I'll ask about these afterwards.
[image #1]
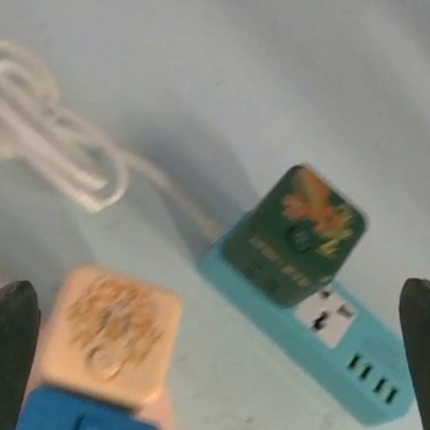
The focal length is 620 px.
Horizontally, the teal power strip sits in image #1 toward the right.
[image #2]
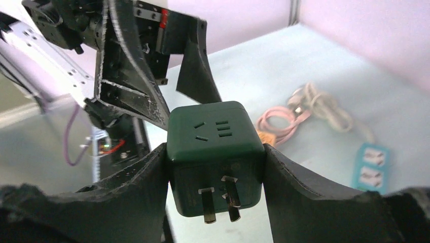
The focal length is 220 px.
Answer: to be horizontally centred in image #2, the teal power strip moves left.
